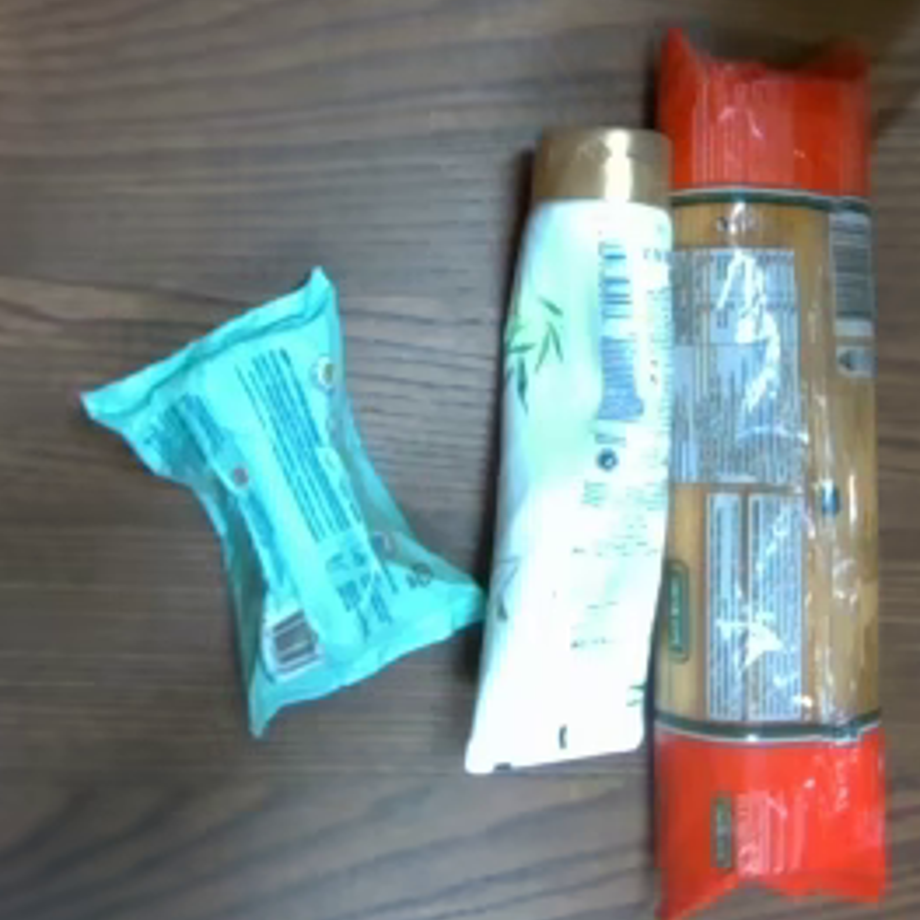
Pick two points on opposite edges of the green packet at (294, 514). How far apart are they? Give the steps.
True size ≈ 12.0 cm
Edge pixels: (204, 338), (376, 671)
Size in pixels = sqrt((376 - 204)^2 + (671 - 338)^2) = 375 px
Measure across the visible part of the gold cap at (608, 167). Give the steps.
True size ≈ 4.5 cm
Edge pixels: (533, 167), (666, 167)
Size in pixels = 666 - 533 = 133 px
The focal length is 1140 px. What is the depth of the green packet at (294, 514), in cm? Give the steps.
Distance = focal length * true size / size in pixels = 1140 * 12.0 / 375 = 36.5 cm
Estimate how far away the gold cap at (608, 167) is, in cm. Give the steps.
Distance = focal length * true size / size in pixels = 1140 * 4.5 / 133 = 38.6 cm
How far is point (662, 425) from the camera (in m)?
0.374
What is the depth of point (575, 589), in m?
0.367
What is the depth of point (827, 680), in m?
0.378
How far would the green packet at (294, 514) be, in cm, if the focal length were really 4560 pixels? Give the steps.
Distance = focal length * true size / size in pixels = 4560 * 12.0 / 375 = 145.9 cm
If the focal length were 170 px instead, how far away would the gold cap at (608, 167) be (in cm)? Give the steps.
Distance = focal length * true size / size in pixels = 170 * 4.5 / 133 = 5.8 cm
